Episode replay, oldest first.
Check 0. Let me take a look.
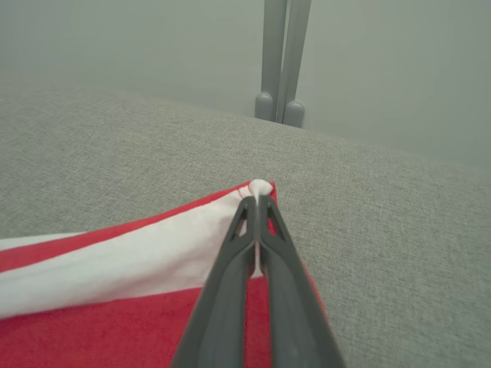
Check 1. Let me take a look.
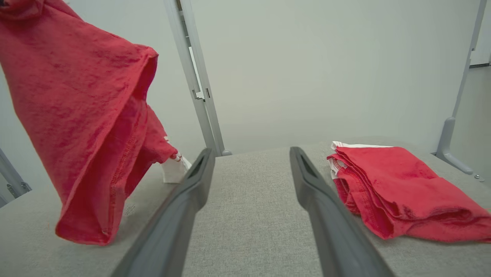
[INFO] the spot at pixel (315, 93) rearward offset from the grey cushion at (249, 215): 41.9 centimeters
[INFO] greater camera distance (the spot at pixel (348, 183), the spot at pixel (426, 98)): the spot at pixel (426, 98)
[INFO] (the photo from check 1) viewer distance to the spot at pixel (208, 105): 73.2 centimeters
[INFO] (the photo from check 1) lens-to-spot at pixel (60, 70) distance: 21.8 centimeters
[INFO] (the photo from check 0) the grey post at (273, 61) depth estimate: 48.6 centimeters
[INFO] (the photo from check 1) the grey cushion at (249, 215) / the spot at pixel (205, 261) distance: 8.4 centimeters
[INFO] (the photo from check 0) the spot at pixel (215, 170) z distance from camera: 19.3 centimeters
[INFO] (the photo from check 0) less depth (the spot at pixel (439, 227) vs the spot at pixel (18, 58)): the spot at pixel (439, 227)
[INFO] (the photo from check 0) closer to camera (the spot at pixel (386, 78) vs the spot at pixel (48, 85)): the spot at pixel (48, 85)
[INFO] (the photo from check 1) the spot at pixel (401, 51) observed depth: 64.3 centimeters
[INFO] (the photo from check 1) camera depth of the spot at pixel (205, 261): 23.3 centimeters
